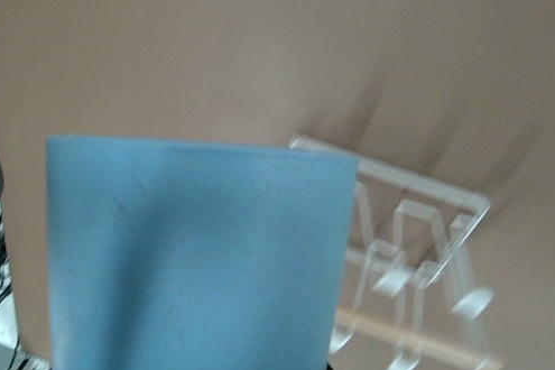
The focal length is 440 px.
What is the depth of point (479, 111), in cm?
43.3
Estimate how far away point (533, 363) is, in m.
0.606
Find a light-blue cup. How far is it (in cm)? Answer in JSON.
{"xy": [196, 252], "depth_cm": 9.5}
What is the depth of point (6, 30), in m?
0.521
